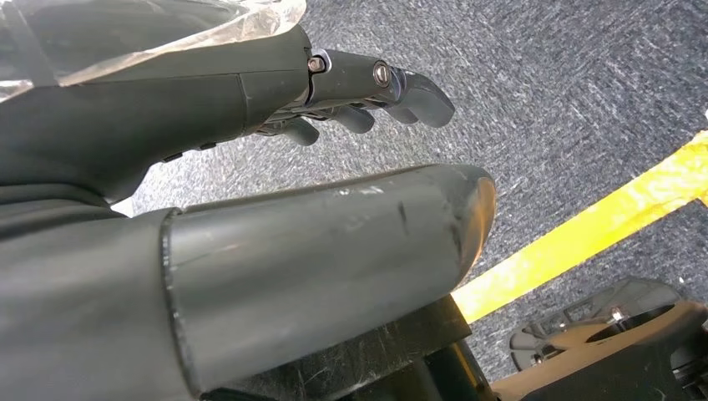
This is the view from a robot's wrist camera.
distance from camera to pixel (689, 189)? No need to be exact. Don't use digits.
Forty-two centimetres.

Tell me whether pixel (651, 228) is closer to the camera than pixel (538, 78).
Yes.

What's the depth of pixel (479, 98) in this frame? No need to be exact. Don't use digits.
Sixty centimetres.

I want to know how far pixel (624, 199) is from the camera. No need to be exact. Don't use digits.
Forty-five centimetres.

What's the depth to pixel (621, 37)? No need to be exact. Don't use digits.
Forty-nine centimetres.

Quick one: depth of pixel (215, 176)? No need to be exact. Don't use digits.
One hundred seven centimetres.

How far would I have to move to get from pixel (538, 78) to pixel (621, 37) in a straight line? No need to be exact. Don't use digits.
Eleven centimetres.

